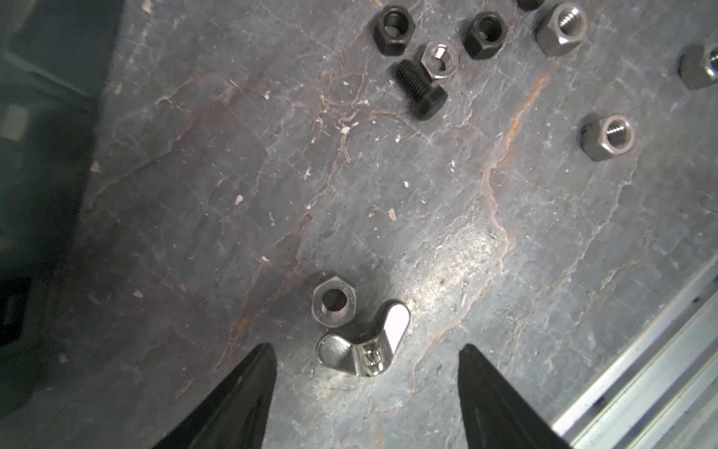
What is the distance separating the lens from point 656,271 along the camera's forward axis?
167 mm

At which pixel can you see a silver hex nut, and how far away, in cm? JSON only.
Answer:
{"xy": [334, 301], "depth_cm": 14.5}

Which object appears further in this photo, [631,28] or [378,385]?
[631,28]

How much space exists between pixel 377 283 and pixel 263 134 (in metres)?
0.104

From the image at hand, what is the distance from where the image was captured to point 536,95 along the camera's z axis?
0.162 m

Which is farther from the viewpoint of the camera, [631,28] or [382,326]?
[631,28]

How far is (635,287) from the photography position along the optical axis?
6.50 inches

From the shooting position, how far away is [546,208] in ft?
0.527

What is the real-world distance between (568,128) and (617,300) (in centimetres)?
11.0

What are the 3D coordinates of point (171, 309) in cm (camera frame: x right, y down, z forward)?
(-10.6, 4.8, 13.7)

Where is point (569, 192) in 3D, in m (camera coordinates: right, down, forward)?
(0.133, -0.015, 0.162)

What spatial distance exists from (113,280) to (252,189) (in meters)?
0.086

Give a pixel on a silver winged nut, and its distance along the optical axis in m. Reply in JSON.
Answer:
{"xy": [363, 350], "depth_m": 0.133}

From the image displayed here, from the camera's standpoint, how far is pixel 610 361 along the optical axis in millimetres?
162

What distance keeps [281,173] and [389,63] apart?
0.090 meters

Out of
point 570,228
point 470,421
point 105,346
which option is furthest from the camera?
point 570,228

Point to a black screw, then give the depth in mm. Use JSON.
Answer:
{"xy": [420, 89], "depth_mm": 142}

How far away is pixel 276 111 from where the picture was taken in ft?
0.476

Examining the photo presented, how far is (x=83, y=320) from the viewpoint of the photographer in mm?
133

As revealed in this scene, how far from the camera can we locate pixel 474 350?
0.088m

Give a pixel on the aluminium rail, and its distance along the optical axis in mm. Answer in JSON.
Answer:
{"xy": [660, 369], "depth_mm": 166}
